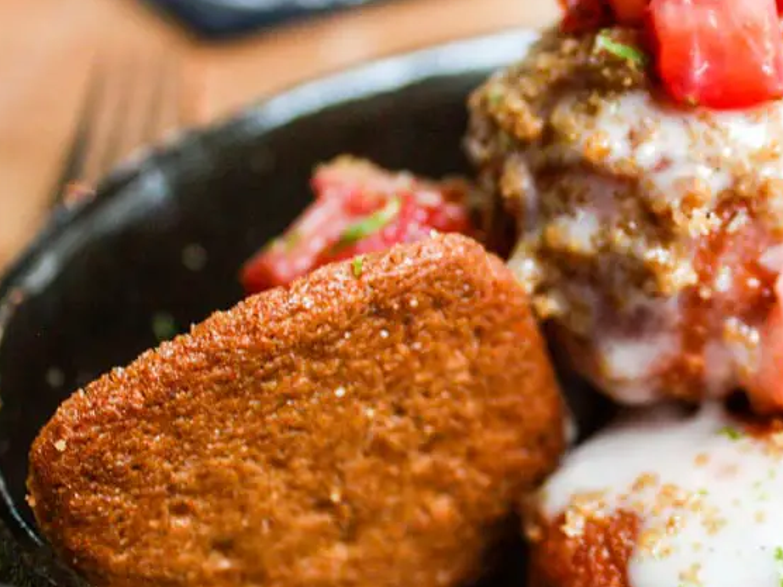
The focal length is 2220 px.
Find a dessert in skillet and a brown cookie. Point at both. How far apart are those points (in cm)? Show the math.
Dessert in skillet: at (751, 356), depth ≈ 21.3 cm
Brown cookie: at (307, 459), depth ≈ 20.5 cm
Offset across the image ≈ 4.2 cm
Depth offset = 21.3 - 20.5 = 0.8 cm
Distance = √(offset across the image² + depth offset²) = √(4.2² + 0.8²) = 4.3 cm
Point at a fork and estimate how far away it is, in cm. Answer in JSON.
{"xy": [95, 154], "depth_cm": 31.5}
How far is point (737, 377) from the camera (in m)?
0.21
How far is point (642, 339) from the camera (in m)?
0.21
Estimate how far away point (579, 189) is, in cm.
21.3
